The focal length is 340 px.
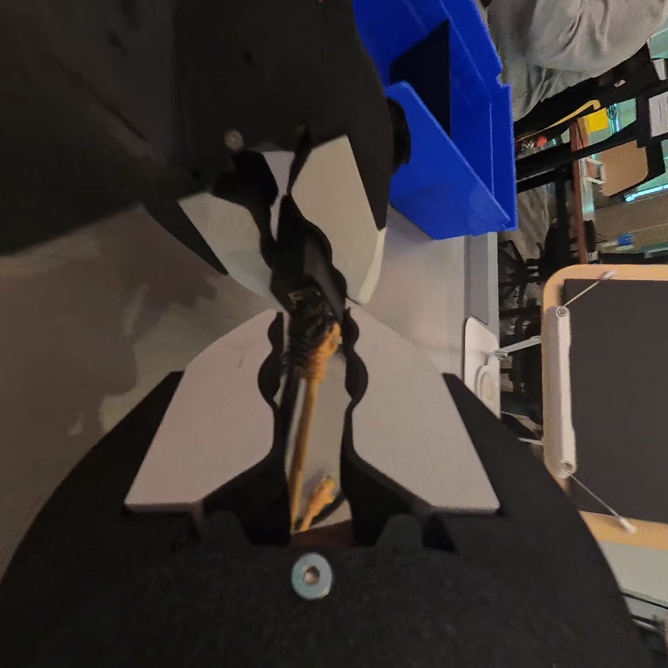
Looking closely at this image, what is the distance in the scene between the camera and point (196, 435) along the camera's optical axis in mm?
73

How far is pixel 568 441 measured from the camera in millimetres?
421

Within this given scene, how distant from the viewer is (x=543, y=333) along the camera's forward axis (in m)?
0.481

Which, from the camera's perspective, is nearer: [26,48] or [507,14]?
[26,48]

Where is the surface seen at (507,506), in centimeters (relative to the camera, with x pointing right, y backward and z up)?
(3.1, -6.4, -3.2)

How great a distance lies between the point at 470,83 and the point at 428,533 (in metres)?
0.571

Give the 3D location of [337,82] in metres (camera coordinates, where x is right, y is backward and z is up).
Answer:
(0.000, -0.100, 0.072)

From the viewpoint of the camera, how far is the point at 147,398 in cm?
8.2

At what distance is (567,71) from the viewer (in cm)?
106.4

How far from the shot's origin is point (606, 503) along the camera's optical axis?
16.09 inches

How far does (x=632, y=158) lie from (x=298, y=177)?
119.48 inches

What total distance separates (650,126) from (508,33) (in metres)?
0.473

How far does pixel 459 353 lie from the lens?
54.1cm

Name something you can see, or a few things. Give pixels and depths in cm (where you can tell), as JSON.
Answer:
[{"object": "switch", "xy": [307, 253], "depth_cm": 14.0}, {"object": "dark-panelled chair", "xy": [636, 394], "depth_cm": 43.2}, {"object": "orange cord", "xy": [305, 425]}, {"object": "blue bin", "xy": [437, 108]}, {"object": "grey hoodie", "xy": [570, 19], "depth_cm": 93.1}]

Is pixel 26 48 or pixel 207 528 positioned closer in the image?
pixel 26 48

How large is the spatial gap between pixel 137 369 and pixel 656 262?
2.114 metres

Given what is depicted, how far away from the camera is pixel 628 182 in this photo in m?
2.294

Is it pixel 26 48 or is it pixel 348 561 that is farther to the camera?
pixel 348 561
